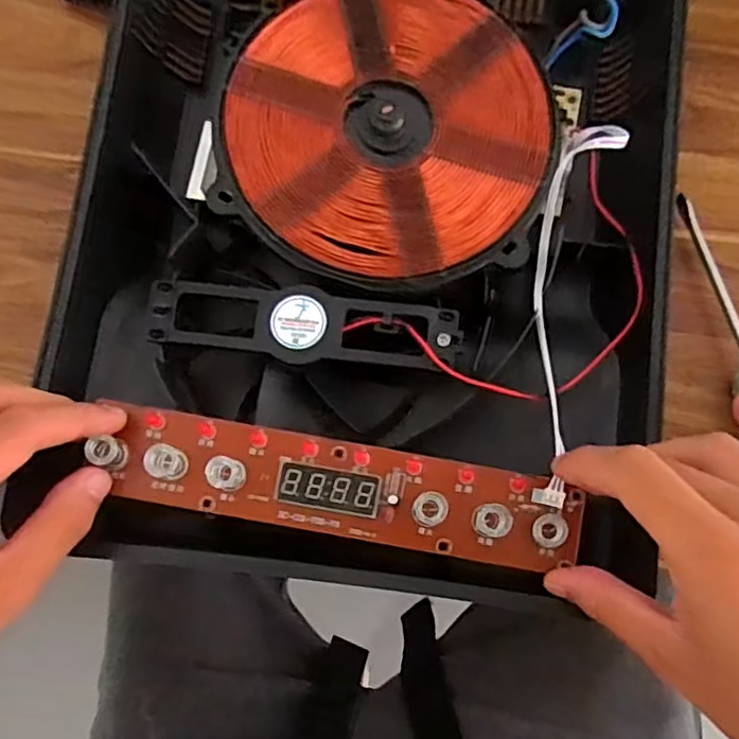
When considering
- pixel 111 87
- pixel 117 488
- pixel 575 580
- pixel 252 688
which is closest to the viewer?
pixel 575 580

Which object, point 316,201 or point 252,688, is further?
point 252,688

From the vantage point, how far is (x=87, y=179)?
32.4cm

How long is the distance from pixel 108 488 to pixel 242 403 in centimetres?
7.5

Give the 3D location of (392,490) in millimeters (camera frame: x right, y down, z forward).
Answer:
(10, 52, 270)

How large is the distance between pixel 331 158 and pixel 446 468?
0.508 ft

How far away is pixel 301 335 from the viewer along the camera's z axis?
0.30m

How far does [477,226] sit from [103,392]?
19.2cm

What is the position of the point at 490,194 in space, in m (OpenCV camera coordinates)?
(0.057, -0.078, 0.322)

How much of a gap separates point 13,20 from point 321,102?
211 millimetres

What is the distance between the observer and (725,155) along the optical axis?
1.244 feet

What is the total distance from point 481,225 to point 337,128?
81 millimetres

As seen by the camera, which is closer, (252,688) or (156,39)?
(156,39)

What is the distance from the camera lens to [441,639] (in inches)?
19.48

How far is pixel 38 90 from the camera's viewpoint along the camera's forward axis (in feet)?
1.36

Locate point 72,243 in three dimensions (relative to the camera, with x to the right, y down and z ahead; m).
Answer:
(-0.133, -0.054, 0.315)

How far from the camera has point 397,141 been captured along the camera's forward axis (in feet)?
1.07

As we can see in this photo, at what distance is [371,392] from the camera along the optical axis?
1.025 ft

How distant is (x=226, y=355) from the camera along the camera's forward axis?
1.027 feet

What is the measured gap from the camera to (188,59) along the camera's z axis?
384 millimetres

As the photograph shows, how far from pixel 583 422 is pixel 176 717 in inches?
13.77

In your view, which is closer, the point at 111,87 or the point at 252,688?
the point at 111,87

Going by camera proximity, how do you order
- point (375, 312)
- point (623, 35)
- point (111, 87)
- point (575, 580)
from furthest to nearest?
1. point (623, 35)
2. point (111, 87)
3. point (375, 312)
4. point (575, 580)
